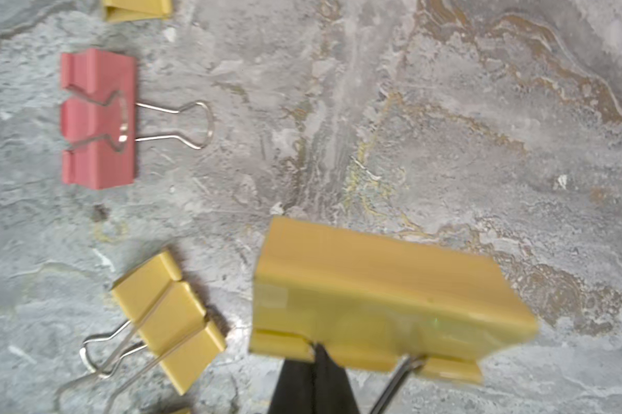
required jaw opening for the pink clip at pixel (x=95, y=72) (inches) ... 1.2
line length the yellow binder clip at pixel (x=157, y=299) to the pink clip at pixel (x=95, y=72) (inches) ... 3.5
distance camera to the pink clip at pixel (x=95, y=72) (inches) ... 5.2
